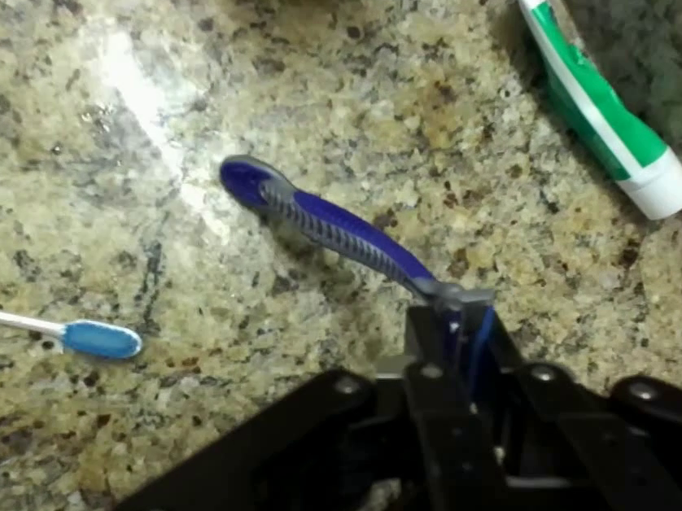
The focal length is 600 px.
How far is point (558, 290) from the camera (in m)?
0.279
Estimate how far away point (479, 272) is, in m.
0.268
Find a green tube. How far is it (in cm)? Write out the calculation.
Location: (600, 99)
Opposite edges: (526, 24), (680, 211)
Apparent span = sqrt((680 - 526)**2 + (211 - 24)**2) = 242 px
Actual span ~ 11.0 cm
Depth = focal length * actual span / apparent span = 600 * 11.0 / 242 = 27.3 cm
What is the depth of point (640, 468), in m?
0.091
